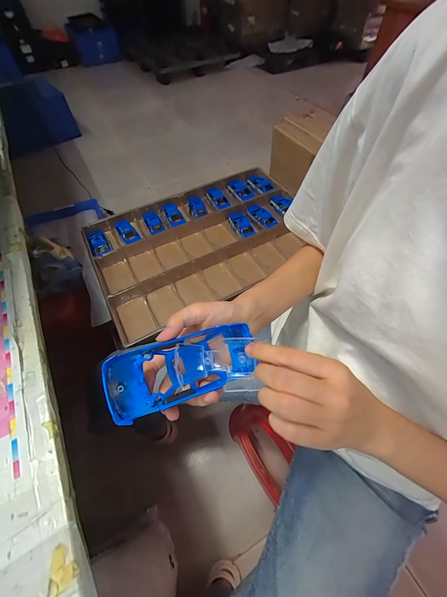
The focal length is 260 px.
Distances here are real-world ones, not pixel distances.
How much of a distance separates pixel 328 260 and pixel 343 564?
0.39m

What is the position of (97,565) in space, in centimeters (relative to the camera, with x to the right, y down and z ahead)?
(-21.4, 45.2, 44.4)

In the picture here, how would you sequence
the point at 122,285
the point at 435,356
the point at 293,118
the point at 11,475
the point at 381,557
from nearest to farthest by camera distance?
the point at 435,356
the point at 11,475
the point at 381,557
the point at 122,285
the point at 293,118

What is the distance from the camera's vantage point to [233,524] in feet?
2.54

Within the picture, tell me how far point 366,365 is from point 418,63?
0.27 m

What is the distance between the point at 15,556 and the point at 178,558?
709 millimetres

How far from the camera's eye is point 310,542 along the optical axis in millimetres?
356

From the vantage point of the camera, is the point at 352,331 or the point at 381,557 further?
the point at 381,557

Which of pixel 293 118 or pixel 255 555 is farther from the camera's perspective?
pixel 293 118

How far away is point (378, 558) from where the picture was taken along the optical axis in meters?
0.34

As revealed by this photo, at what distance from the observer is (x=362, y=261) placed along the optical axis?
9.65 inches

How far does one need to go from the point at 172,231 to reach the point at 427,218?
2.251ft

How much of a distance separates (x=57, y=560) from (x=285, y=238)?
30.96 inches

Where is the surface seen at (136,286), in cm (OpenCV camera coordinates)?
(-21.8, -3.0, 65.6)

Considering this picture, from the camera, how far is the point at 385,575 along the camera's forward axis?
0.34 meters

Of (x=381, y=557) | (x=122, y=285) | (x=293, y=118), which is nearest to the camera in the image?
(x=381, y=557)

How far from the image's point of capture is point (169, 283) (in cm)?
71.4

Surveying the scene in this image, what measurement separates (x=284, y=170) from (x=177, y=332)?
0.84m

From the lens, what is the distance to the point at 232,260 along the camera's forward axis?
76.5 cm

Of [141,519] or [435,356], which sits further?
[141,519]

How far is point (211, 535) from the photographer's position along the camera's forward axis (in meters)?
0.75

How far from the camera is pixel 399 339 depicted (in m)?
0.23

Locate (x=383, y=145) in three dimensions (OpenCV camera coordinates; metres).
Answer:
(0.129, -0.124, 0.212)
